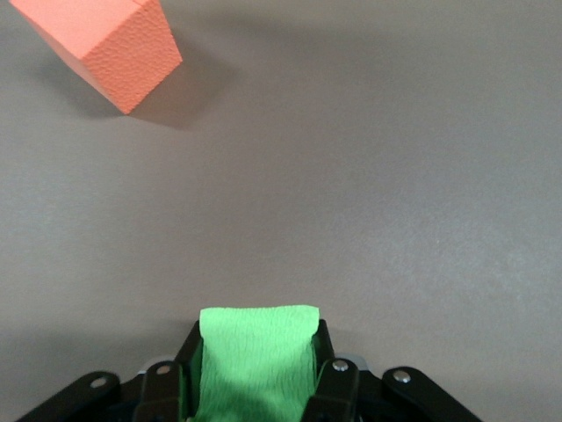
Prompt: What is the distance between the camera and point column 19, row 207? In centimeters, please. Answer in JSON.
Response: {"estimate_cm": 22.8}

Prompt: how far away is point column 399, row 84 from point column 400, row 177
In centimeters, please. Answer in JSON.
Response: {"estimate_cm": 7.3}

Prompt: If I'm looking through this camera, how far away is the green block seen at column 255, row 360? In centimeters, please. Answer in JSON.
Response: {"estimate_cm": 13.2}

Prompt: Quick one: depth of point column 68, row 325? In centimeters, please. Answer in JSON.
Response: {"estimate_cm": 20.8}

